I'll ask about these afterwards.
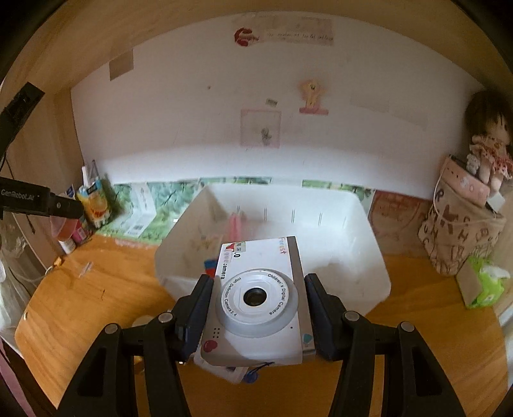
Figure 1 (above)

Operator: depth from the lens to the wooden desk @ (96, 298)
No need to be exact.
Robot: 267 millimetres
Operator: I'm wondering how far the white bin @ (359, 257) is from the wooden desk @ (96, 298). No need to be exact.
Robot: 494 millimetres
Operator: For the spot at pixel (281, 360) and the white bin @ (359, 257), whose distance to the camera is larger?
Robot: The white bin @ (359, 257)
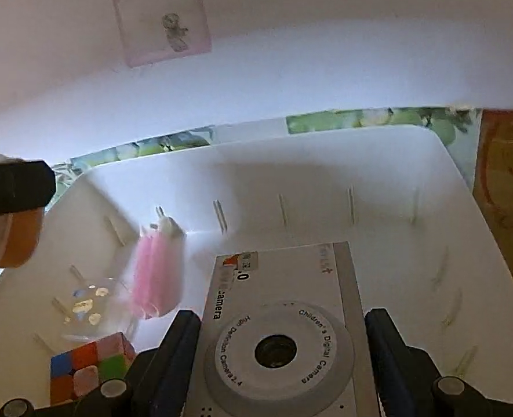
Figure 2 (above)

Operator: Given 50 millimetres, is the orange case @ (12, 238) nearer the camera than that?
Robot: No
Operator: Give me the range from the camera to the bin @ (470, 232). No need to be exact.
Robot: 166 millimetres
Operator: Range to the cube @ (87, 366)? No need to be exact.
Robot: 173 millimetres
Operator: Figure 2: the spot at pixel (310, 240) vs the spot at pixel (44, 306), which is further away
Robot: The spot at pixel (310, 240)
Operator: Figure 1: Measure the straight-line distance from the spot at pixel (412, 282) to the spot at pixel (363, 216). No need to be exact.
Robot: 170 millimetres
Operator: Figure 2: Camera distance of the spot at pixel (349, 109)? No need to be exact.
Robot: 255 millimetres
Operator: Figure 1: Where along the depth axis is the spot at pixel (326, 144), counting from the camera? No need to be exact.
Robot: 322 millimetres
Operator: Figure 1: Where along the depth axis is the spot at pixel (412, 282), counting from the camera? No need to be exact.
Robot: 282 millimetres
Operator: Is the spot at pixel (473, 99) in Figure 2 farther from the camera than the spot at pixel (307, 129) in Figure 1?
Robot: No
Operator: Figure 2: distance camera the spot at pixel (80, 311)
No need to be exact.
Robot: 247 millimetres
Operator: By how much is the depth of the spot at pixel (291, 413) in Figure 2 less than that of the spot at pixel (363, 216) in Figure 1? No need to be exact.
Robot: 220 millimetres
